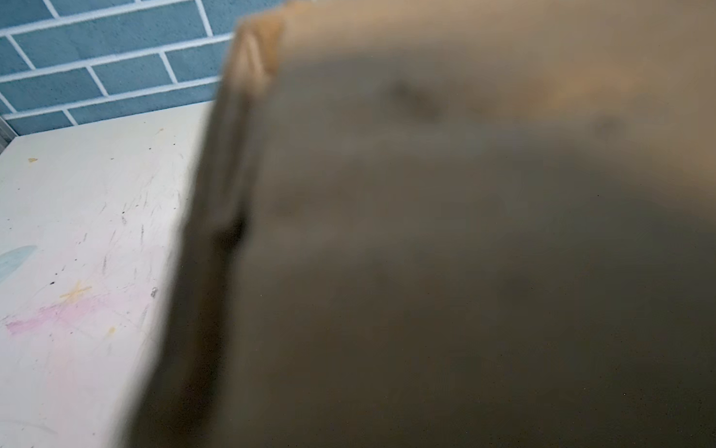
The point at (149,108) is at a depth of 42.9 cm.
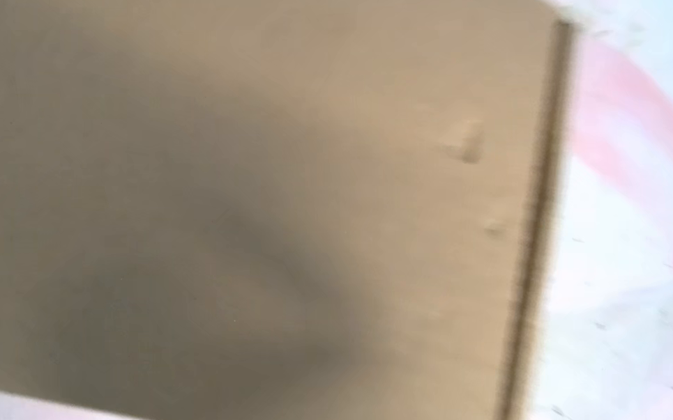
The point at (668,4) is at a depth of 30.5 cm.
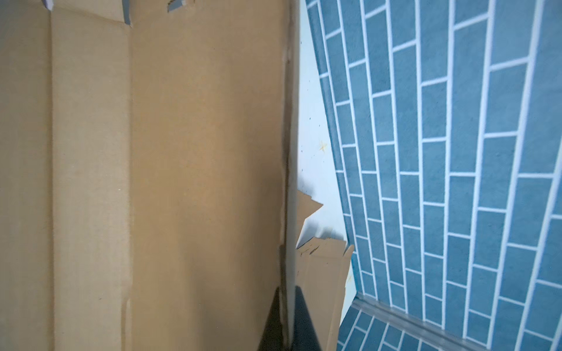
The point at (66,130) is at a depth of 15.5 cm.
